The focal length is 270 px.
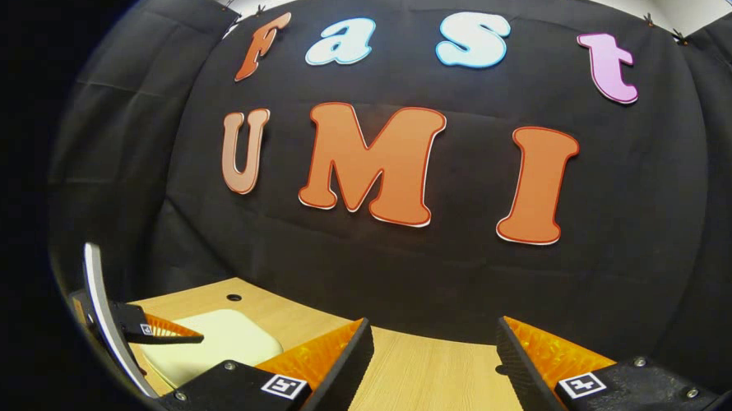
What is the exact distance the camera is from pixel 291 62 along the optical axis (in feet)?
2.214

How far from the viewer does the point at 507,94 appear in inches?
17.94

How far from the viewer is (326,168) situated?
649 millimetres

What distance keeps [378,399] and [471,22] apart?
0.948m

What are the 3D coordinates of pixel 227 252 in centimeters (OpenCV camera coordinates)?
(-49.3, 17.0, 84.3)

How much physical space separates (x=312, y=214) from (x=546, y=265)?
57.4 cm

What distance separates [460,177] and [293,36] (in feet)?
2.350

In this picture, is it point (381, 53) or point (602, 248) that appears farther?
point (381, 53)

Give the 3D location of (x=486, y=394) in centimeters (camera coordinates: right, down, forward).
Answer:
(22.7, 45.7, 39.6)

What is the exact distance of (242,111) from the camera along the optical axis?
77.3 centimetres

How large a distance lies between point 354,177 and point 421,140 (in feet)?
0.588

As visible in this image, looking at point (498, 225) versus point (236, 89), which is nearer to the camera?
point (498, 225)

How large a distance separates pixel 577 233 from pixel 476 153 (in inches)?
11.40

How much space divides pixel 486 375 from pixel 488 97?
2.328 ft

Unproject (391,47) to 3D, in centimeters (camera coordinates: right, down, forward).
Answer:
(3.5, -43.1, 54.8)

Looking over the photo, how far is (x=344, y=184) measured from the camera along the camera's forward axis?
2.080 feet

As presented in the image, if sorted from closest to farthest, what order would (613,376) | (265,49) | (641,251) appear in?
(613,376) < (641,251) < (265,49)

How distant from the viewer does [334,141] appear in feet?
2.059

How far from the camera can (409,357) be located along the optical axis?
56.1cm

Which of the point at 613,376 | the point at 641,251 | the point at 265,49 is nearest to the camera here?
the point at 613,376

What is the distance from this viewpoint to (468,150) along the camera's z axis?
506 millimetres

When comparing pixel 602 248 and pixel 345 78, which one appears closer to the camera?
pixel 602 248

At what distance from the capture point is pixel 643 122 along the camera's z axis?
0.328 metres
